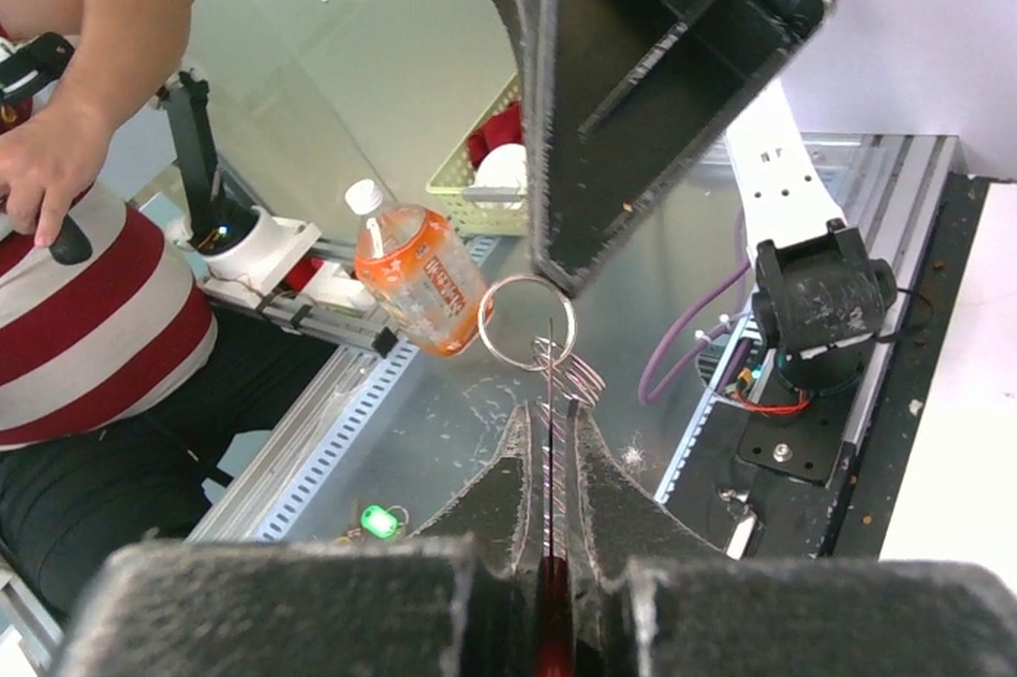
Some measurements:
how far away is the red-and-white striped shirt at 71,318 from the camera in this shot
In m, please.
0.743
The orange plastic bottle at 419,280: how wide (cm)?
10.3
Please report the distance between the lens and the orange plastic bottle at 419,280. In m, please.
0.607
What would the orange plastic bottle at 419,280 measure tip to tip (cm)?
19.5
